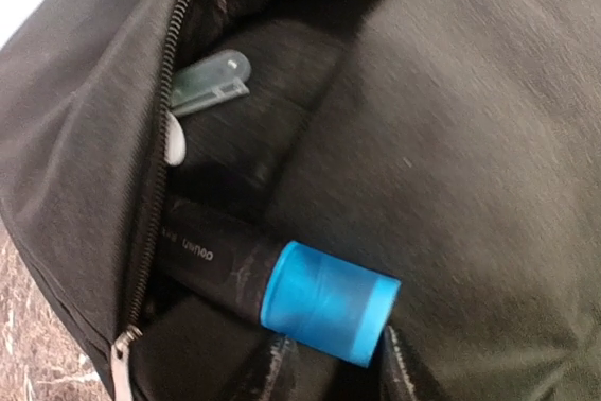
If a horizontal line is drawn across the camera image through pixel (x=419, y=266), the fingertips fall below it.
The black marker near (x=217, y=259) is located 4 cm from the end effector's fingertips.
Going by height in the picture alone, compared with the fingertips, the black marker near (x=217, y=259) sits higher.
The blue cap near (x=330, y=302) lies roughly 3 cm from the fingertips.
